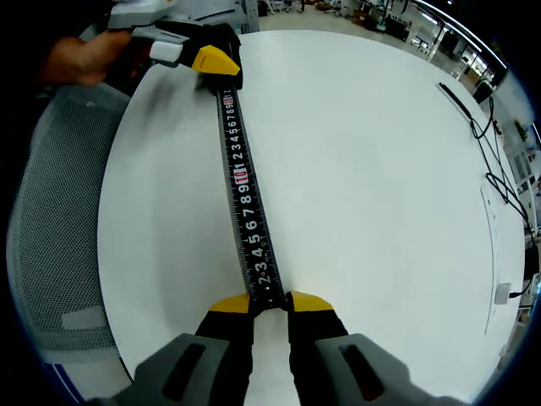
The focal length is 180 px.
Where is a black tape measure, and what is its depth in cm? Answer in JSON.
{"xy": [254, 245], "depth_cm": 11.4}
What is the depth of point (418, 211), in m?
0.14
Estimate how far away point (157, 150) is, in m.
0.17
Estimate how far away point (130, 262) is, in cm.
13.5
